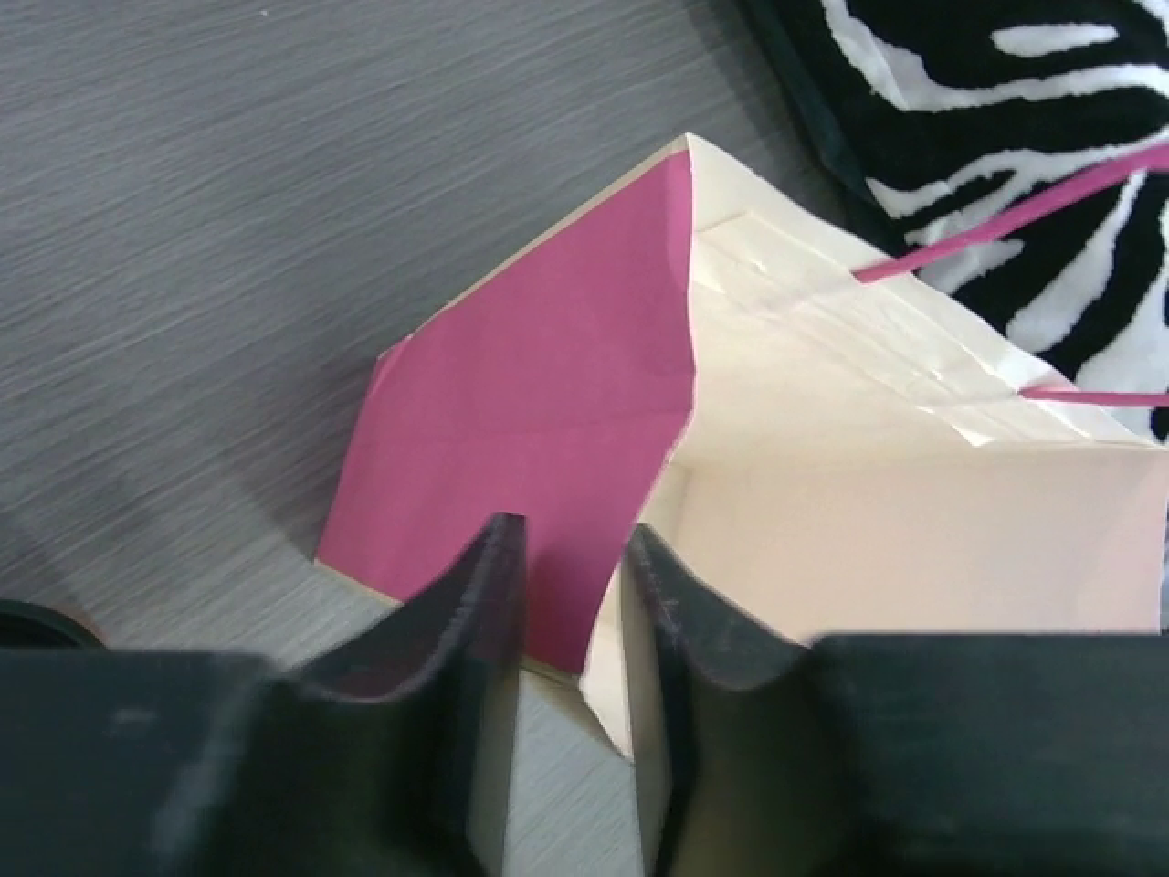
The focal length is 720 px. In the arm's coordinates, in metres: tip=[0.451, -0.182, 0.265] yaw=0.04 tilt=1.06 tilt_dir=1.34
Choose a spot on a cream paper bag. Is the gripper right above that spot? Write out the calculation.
Cream paper bag: at (684, 366)
Where the gripper would land: (570, 530)
Offset right in the image ≈ 0.008 m
Offset up in the image ≈ 0.029 m
Image right, in the arm's axes = (cos(yaw), sin(yaw)) = (cos(0.04), sin(0.04)) = (0.999, 0.040)
Image up, in the arm's axes = (-sin(yaw), cos(yaw)) = (-0.040, 0.999)
Move = offset right × image right + offset up × image up = 0.008 × (0.999, 0.040) + 0.029 × (-0.040, 0.999) = (0.007, 0.029) m
Target = tip + move = (0.451, -0.182) + (0.007, 0.029) = (0.458, -0.153) m
Length of the move = √(0.007² + 0.029²) = 0.030 m
Lined up (within 0.02 m)? 0.030 ≥ 0.02, so no
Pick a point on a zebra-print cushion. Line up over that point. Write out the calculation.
Zebra-print cushion: at (943, 110)
Where the gripper would land: (570, 530)
Offset right in the image ≈ 0.326 m
Offset up in the image ≈ 0.265 m
Image right, in the arm's axes = (cos(yaw), sin(yaw)) = (cos(0.04), sin(0.04)) = (0.999, 0.040)
Image up, in the arm's axes = (-sin(yaw), cos(yaw)) = (-0.040, 0.999)
Move = offset right × image right + offset up × image up = 0.326 × (0.999, 0.040) + 0.265 × (-0.040, 0.999) = (0.315, 0.278) m
Target = tip + move = (0.451, -0.182) + (0.315, 0.278) = (0.766, 0.096) m
Length of the move = √(0.315² + 0.278²) = 0.420 m
Lined up to begin with (within 0.02 m)? 0.420 ≥ 0.02, so no
